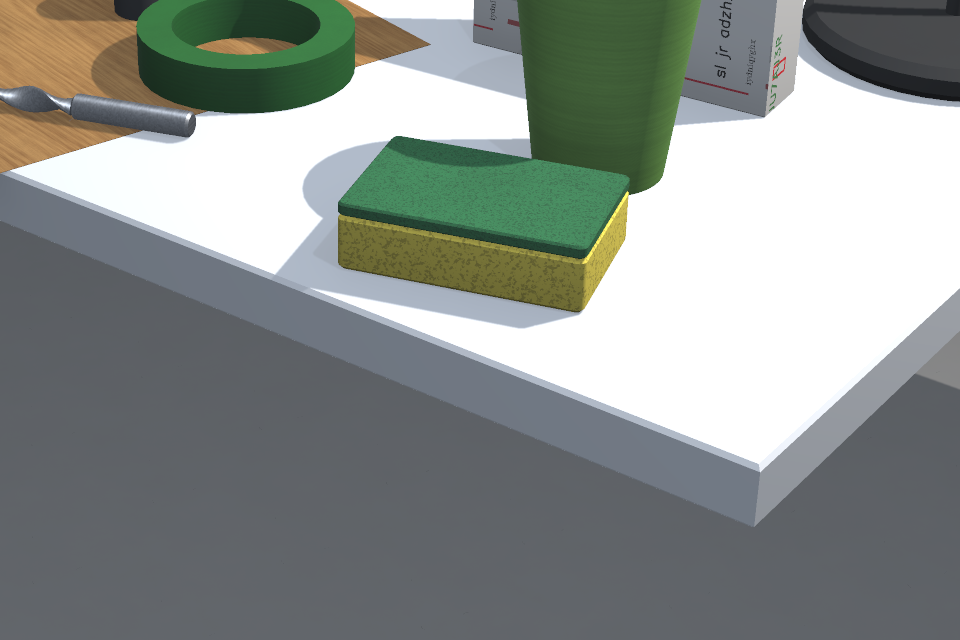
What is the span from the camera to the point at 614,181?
3.301 ft

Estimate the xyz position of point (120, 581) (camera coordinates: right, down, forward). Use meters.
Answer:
(-0.322, 0.235, 2.045)

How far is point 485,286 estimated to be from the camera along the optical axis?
977 mm

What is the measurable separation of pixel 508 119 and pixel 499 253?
0.595 feet

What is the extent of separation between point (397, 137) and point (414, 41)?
0.19m

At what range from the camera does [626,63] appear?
1.02m

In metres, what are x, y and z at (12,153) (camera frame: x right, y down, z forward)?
(-0.222, -0.079, 1.085)

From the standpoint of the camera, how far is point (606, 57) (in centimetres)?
101.8

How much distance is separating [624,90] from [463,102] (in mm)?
141

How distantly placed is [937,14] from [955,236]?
220 mm

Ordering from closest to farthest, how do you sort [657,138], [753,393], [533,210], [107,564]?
[753,393]
[533,210]
[657,138]
[107,564]

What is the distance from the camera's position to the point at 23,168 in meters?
1.07

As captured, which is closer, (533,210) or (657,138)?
(533,210)

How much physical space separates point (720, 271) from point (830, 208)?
85 mm

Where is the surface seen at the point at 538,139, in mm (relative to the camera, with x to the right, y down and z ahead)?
(27, -84, 1065)

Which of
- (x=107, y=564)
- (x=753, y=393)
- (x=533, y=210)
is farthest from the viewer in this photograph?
(x=107, y=564)

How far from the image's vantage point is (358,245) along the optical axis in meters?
0.99

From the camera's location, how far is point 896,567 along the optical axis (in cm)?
209.7

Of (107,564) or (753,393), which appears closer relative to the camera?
(753,393)

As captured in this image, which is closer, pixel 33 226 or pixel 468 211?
pixel 468 211

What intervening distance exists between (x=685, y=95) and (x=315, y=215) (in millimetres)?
226

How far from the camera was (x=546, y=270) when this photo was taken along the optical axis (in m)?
0.96

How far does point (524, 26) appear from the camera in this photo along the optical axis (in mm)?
1039
